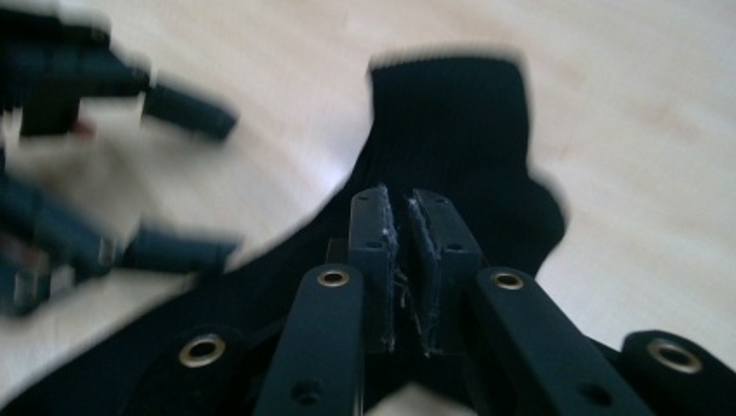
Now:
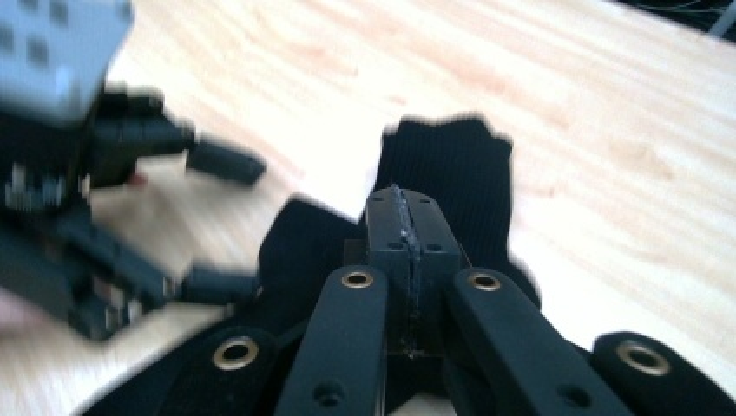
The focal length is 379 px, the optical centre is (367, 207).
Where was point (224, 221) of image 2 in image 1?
[192, 180]
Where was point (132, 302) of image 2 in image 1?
[60, 268]
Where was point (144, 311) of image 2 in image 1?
[78, 279]
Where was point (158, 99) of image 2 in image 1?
[104, 31]
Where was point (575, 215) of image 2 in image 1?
[592, 177]
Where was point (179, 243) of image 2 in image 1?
[137, 205]
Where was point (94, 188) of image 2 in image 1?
[28, 135]
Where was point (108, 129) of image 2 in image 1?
[32, 58]
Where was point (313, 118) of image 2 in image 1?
[296, 66]
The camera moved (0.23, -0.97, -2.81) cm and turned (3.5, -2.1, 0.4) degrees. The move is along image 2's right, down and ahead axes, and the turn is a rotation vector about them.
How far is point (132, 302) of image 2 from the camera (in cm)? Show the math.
Same point in image 1: (60, 268)
Lens distortion: small
Without the rotation = (60, 268) rotated by (-3.5, 2.1, -0.4) degrees = (79, 292)
Disparity in x = 79 − 132 = -53 px
Pixels from centre = 79 − 367 = -288 px
Depth = (focal length × move right − pixels from centre × move ahead) / disparity = (379 × 0.23 − (-288) × (-2.81)) / (-53) = (87.17 − 809.28) / (-53) = -722.11 / (-53) = 13.6 cm
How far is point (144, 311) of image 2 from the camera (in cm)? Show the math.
Same point in image 1: (78, 279)
Lens distortion: small
Without the rotation = (78, 279) rotated by (-3.5, 2.1, -0.4) degrees = (96, 303)
Disparity in x = 96 − 144 = -48 px
Pixels from centre = 96 − 367 = -271 px
Depth = (focal length × move right − pixels from centre × move ahead) / disparity = (379 × 0.23 − (-271) × (-2.81)) / (-48) = (87.17 − 761.51) / (-48) = -674.34 / (-48) = 14.0 cm
